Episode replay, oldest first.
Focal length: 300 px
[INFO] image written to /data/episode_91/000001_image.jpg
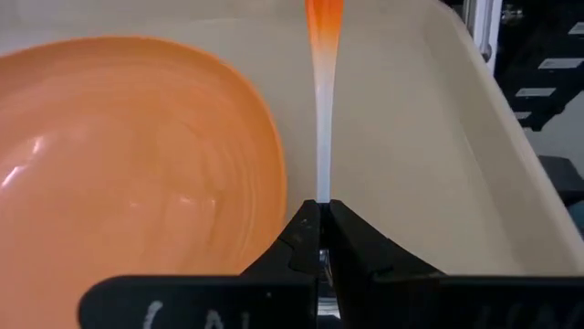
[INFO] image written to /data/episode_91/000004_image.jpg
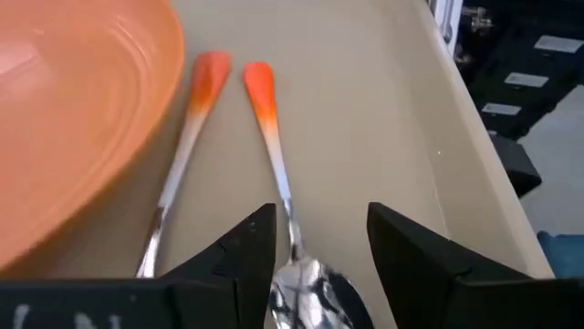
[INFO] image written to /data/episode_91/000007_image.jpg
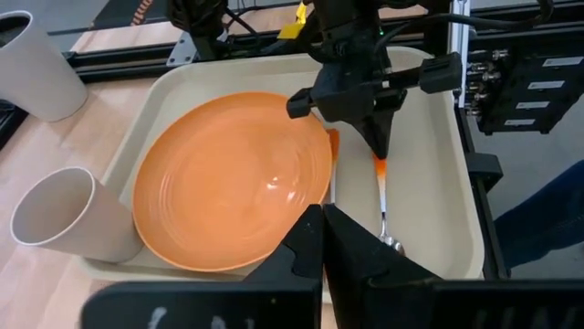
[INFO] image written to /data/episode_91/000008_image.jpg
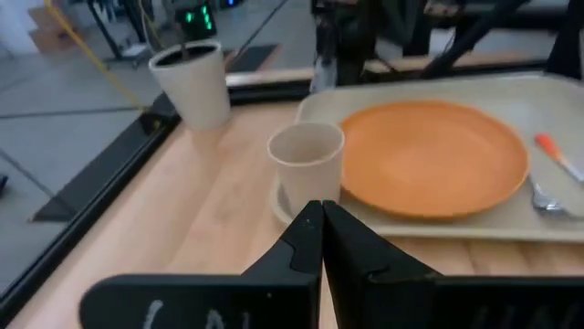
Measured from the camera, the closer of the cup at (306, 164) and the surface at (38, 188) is the cup at (306, 164).
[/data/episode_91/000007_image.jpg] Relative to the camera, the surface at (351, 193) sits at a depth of 34.1 cm.
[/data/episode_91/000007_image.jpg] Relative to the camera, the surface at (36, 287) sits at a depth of 35.3 cm.
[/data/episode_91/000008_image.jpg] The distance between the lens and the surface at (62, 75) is 417.1 cm.
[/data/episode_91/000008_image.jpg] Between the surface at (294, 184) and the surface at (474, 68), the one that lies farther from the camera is the surface at (474, 68).
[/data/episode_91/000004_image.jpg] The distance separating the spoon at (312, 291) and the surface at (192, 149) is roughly 8.0 cm.
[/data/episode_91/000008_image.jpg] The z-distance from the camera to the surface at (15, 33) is 452.7 cm.
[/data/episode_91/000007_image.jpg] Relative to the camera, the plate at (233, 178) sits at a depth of 37.7 cm.
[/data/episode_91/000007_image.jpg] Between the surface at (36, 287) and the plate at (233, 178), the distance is 26.9 cm.
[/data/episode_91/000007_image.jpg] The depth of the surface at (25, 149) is 49.1 cm.
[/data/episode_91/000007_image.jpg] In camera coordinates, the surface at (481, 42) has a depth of 41.8 cm.
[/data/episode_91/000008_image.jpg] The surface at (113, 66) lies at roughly 409.8 cm from the camera.
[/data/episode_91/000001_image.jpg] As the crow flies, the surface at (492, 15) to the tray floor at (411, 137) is 10.9 cm.
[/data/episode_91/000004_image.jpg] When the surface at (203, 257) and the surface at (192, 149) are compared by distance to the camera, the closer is the surface at (203, 257).
